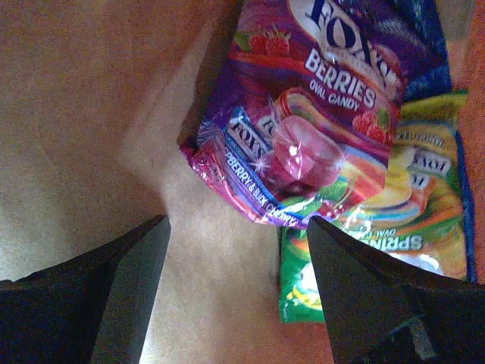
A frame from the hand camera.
- finger-to-blue packet at (426, 26) gap: 6.8 inches
